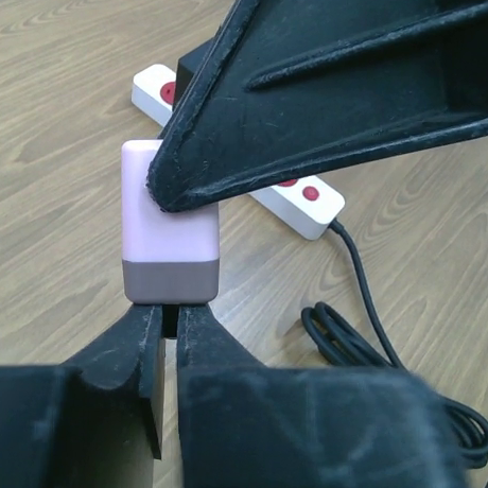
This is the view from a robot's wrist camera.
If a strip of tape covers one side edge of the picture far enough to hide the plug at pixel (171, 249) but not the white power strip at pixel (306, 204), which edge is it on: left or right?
left
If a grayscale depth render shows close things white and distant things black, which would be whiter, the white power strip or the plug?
the plug
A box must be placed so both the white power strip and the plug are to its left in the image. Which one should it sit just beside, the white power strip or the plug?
the white power strip
